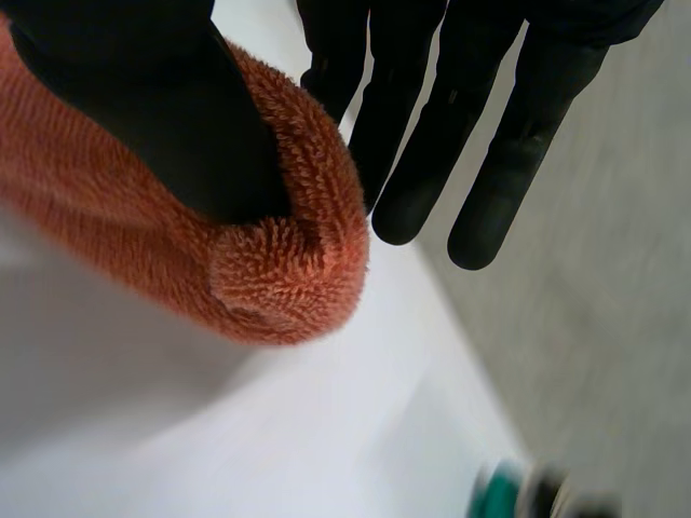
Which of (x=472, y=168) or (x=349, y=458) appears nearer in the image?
(x=349, y=458)

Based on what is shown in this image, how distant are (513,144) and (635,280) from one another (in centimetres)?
55.9

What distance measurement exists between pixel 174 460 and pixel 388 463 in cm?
18.4

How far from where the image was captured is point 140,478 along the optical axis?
16.4 cm

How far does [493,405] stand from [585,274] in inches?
9.24

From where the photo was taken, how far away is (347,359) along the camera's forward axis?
335mm

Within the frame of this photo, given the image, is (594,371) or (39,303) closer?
(39,303)

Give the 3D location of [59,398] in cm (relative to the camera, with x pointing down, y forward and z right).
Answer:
(5.2, 15.4, -10.3)

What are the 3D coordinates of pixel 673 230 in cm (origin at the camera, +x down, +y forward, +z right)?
(-3.2, 53.8, 42.3)

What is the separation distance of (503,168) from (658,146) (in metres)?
0.562

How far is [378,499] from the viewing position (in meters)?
0.283

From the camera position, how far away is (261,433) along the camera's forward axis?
0.743ft

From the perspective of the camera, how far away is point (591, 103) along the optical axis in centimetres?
56.7

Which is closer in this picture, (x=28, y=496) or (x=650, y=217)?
(x=28, y=496)

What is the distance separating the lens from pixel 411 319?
50.5 cm

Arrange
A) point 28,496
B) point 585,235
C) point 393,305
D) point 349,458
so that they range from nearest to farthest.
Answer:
point 28,496
point 349,458
point 393,305
point 585,235

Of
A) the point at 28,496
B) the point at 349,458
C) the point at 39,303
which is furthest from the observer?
the point at 349,458

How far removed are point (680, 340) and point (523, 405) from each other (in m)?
0.219

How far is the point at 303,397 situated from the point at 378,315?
172 mm

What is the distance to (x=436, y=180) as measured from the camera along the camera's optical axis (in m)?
0.133

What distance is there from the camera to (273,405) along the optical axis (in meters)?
0.243

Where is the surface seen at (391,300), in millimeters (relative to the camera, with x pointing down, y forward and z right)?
(50, 478, 56)

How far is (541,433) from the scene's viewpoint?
2.036 feet
